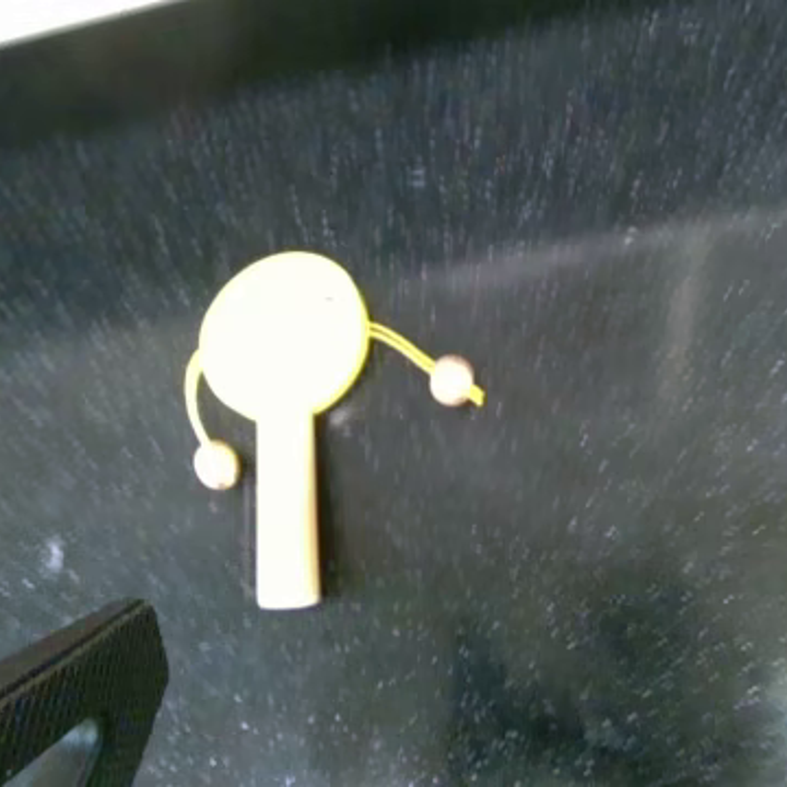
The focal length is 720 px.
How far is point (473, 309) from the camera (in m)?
0.208
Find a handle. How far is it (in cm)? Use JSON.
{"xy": [289, 547], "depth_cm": 17.8}
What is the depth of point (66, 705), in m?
0.076
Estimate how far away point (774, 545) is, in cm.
17.4
